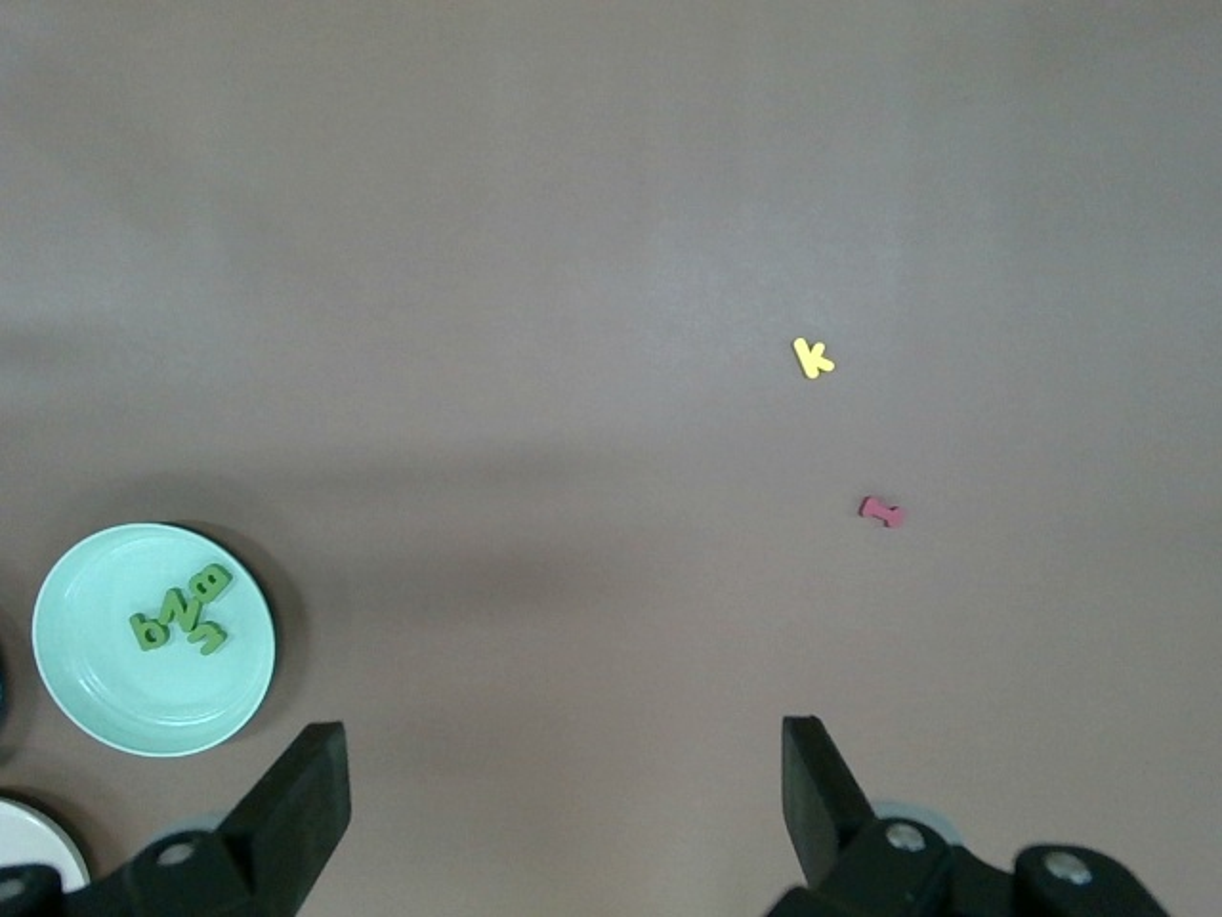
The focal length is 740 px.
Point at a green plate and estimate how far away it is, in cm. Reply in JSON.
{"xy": [163, 702], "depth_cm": 62.4}
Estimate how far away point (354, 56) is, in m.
0.565
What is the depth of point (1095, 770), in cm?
62.7
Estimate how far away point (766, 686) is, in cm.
62.1
